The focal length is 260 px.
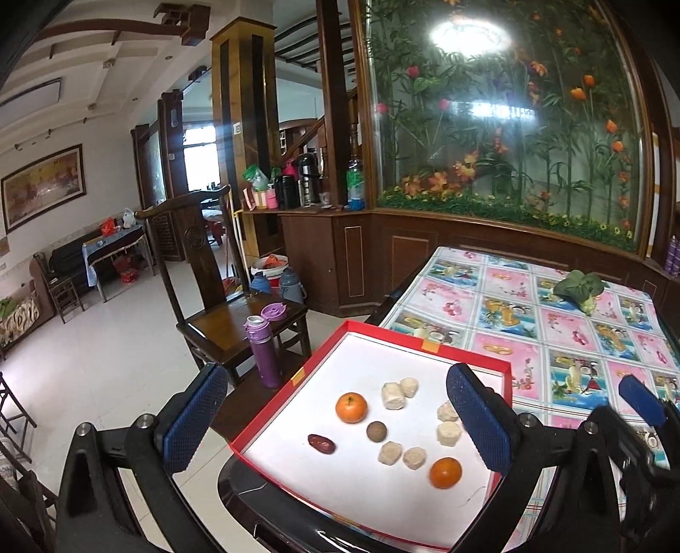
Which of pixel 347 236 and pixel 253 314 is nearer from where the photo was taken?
pixel 253 314

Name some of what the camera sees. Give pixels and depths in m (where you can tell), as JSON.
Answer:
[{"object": "wooden chair", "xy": [238, 315], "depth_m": 1.015}, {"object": "purple bottle", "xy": [266, 353], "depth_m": 0.627}, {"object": "red-rimmed tray", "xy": [425, 347], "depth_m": 0.359}, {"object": "brown round fruit", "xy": [376, 431], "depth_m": 0.244}, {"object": "red date", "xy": [321, 443], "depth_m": 0.232}, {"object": "green leafy vegetable", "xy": [578, 289]}]

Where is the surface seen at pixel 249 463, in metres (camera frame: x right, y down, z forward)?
(-0.085, 0.168, 0.201)

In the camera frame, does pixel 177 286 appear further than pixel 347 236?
Yes

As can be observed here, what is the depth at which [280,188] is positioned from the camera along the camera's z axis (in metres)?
1.625

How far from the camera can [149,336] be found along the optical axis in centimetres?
170.4

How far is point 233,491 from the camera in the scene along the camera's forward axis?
19.1 centimetres

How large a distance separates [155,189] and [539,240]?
188.29 inches

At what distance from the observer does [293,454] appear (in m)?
0.235

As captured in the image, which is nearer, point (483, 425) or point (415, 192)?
point (483, 425)

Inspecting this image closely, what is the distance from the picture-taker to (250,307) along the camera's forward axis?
1.065 metres

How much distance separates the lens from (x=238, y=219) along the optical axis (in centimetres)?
196.2

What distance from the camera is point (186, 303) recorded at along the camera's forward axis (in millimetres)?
2183

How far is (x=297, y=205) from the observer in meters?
1.761

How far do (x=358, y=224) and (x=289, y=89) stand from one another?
3.945 meters

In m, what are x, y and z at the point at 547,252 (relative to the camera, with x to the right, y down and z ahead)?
(1.116, -0.186, 1.058)

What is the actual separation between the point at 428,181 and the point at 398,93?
22.50 inches

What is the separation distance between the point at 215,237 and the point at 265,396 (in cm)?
349.5
